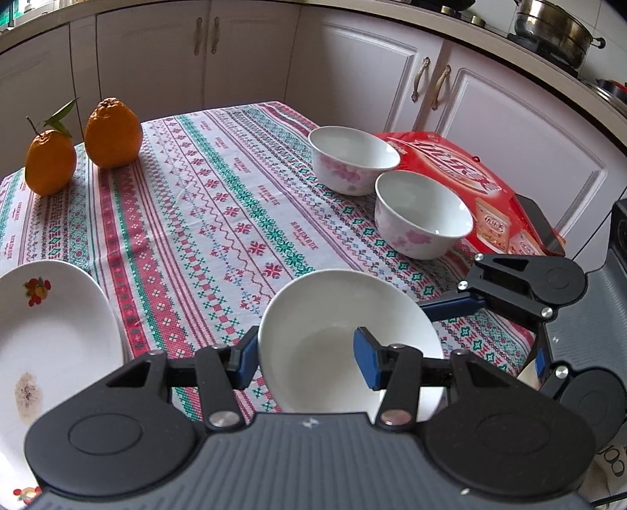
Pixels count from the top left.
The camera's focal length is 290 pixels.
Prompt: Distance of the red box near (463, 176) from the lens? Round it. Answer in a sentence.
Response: The depth is 0.48 m.

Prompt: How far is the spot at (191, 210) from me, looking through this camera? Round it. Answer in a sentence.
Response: I'd estimate 0.27 m.

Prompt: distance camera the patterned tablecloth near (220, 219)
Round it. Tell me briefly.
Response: Estimated at 0.27 m.

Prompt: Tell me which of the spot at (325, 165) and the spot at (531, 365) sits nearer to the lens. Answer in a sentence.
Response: It looks like the spot at (531, 365) is nearer.

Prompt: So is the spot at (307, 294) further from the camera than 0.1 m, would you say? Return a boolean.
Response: true

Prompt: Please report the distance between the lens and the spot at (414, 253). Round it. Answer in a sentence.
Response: It's about 0.26 m away.

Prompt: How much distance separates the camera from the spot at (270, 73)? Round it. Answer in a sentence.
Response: Its depth is about 0.98 m.

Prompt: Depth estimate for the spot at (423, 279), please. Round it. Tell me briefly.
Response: Maybe 0.27 m.

